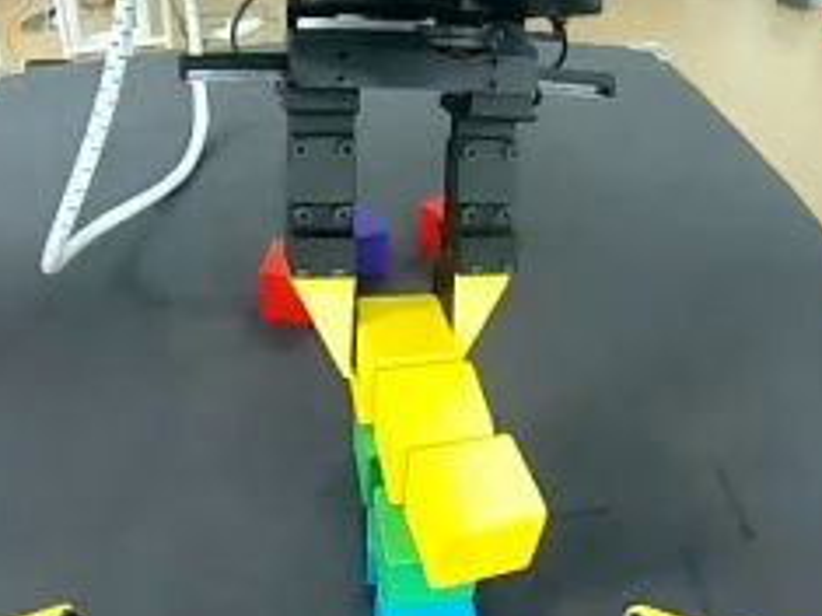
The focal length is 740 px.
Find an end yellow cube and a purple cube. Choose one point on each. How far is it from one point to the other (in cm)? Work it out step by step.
End yellow cube: at (400, 330), depth ~ 24.2 cm
Purple cube: at (376, 253), depth ~ 39.2 cm
Difference in the image plane ~ 4.8 cm
Depth difference = 39.2 - 24.2 = 15.0 cm
Distance = sqrt(difference in the image plane**2 + depth difference**2) = sqrt(4.8**2 + 15.0**2) = 15.7 cm
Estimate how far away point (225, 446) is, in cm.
31.8
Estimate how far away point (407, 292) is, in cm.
39.4
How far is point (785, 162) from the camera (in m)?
2.176
